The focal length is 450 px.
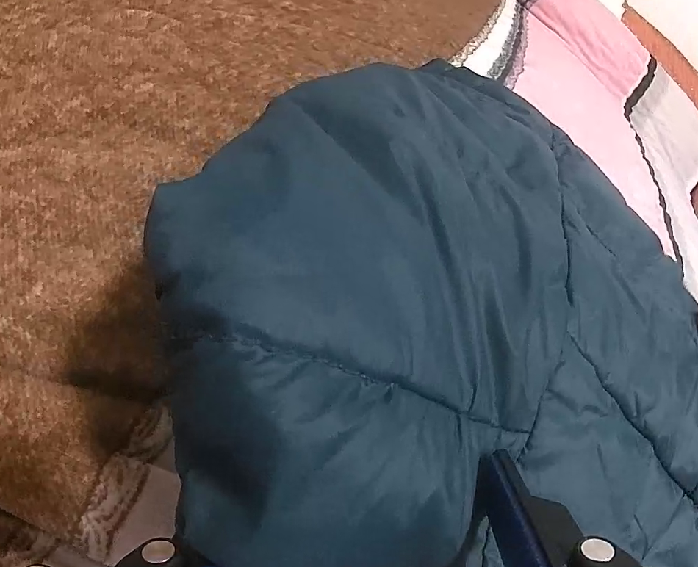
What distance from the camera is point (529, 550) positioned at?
0.07m

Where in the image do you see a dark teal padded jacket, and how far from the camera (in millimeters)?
(420, 327), 108 millimeters

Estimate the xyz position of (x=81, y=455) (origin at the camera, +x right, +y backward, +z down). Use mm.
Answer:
(-78, -108, 46)

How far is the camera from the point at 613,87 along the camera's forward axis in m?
0.95

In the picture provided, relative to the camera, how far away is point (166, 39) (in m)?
0.20

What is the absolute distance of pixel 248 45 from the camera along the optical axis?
0.23 meters

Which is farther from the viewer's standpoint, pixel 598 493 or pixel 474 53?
pixel 474 53

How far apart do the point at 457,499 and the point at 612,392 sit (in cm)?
10.3

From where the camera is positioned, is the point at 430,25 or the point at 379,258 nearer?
the point at 379,258

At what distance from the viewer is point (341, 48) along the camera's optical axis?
283mm

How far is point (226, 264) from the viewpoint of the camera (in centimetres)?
8.7

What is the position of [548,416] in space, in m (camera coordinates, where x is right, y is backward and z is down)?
(0.067, -0.139, 0.043)

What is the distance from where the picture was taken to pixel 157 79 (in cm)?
18.9

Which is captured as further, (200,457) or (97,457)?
(97,457)

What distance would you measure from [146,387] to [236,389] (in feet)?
0.23

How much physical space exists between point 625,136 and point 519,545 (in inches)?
34.76

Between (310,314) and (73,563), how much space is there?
100 mm

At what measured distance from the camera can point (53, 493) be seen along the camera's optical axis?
0.10 meters
